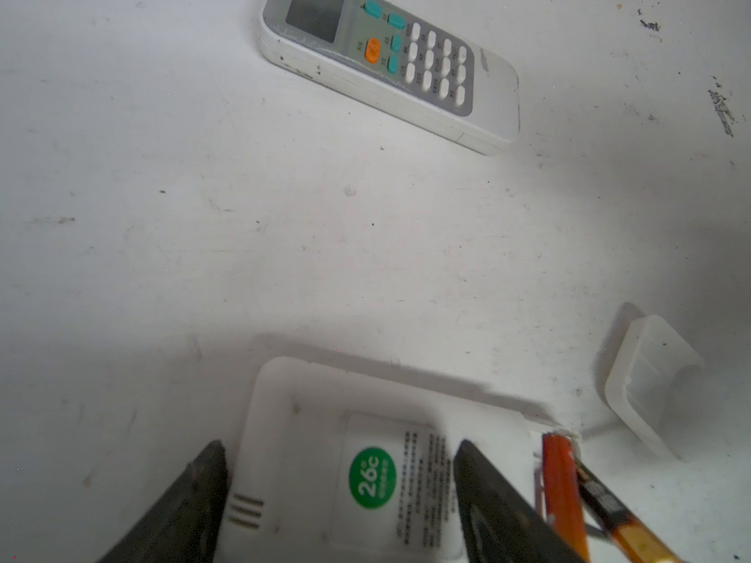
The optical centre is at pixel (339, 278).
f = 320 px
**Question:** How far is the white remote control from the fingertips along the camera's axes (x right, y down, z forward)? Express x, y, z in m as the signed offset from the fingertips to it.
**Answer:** (0.011, -0.147, 0.050)

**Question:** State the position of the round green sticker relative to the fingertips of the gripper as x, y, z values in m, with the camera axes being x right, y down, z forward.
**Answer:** (0.011, 0.003, -0.002)

